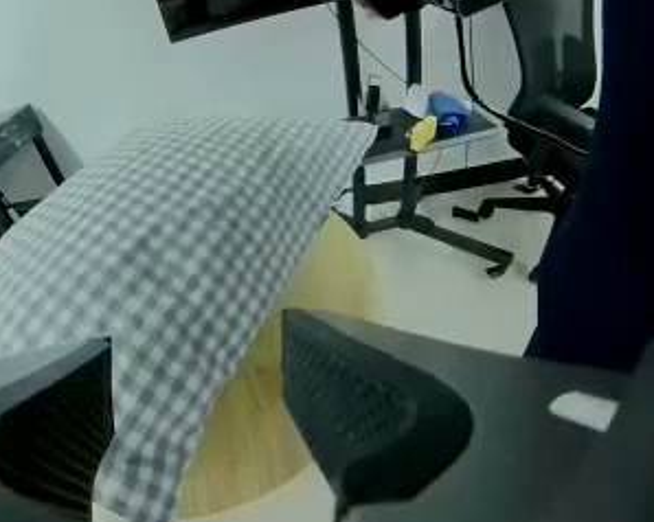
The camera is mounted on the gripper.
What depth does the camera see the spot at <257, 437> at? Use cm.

35.2 cm.

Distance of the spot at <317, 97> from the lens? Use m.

1.214 m.

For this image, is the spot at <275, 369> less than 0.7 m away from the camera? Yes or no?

Yes.

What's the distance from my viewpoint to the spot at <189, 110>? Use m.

1.144 m.

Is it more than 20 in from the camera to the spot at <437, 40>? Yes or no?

Yes.

